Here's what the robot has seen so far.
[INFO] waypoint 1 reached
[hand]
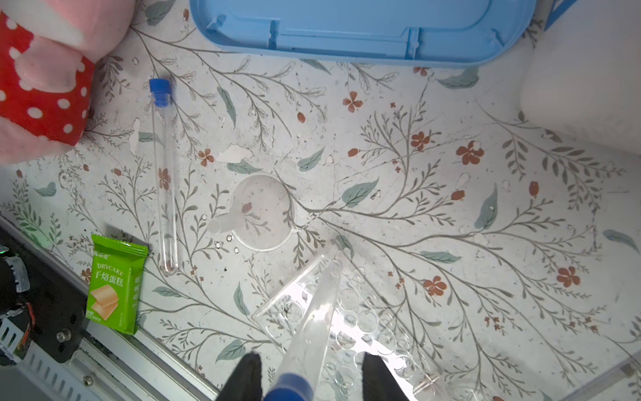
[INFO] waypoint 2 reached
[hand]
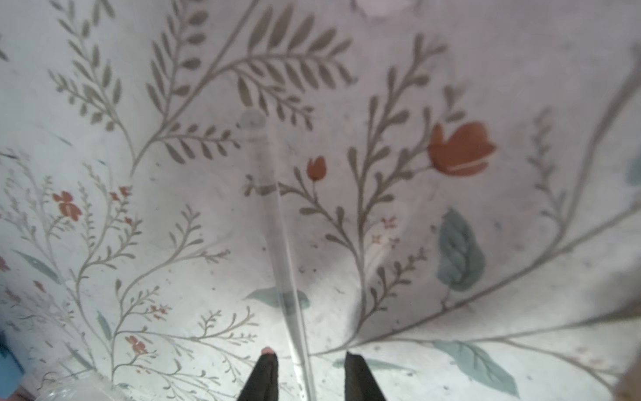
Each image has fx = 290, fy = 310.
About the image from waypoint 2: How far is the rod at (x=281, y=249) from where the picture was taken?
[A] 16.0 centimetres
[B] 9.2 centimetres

[B]

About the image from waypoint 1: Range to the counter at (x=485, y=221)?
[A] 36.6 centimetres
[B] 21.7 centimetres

[B]

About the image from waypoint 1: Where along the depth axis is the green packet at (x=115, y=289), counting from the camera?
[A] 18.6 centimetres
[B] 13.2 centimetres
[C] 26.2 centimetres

[C]

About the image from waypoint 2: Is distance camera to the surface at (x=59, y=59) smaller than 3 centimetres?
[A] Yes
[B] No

[B]

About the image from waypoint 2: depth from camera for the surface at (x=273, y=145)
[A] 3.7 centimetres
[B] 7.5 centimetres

[B]

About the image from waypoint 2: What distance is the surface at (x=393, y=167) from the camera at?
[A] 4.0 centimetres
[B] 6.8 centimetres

[B]

